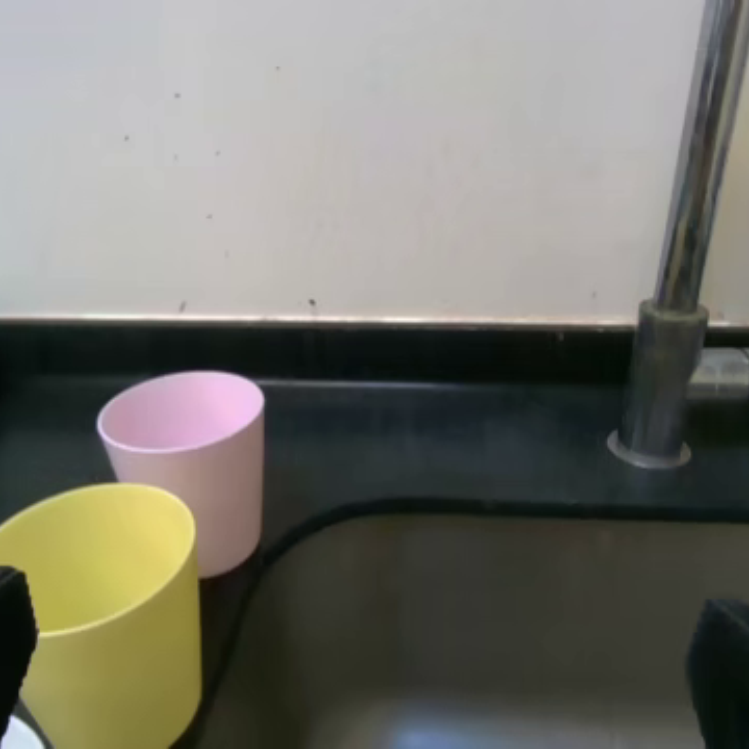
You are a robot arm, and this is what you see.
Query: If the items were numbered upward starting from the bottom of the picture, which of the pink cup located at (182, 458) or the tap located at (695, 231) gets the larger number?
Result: the tap
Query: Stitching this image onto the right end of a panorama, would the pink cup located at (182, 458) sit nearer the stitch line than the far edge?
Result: yes
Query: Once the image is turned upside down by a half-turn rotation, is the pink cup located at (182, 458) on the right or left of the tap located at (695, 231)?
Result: right
